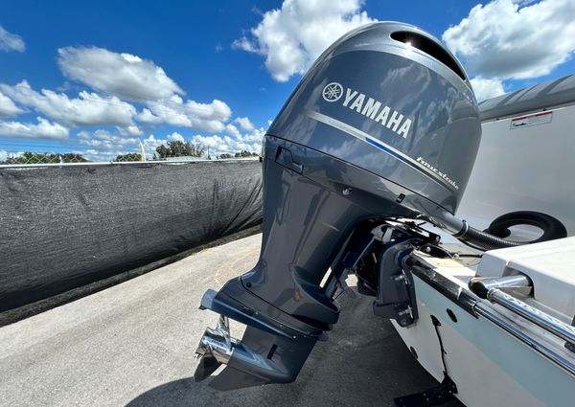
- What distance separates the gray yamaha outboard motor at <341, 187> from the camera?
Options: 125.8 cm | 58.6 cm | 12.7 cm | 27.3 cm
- 125.8 cm
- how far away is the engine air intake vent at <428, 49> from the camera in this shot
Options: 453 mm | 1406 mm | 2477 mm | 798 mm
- 1406 mm
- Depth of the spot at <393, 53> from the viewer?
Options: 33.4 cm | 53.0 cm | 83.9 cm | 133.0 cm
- 133.0 cm
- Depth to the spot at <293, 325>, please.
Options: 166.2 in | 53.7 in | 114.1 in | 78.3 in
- 53.7 in
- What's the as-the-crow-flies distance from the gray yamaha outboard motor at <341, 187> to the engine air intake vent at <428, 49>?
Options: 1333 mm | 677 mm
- 677 mm
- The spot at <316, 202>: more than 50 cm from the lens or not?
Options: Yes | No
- Yes
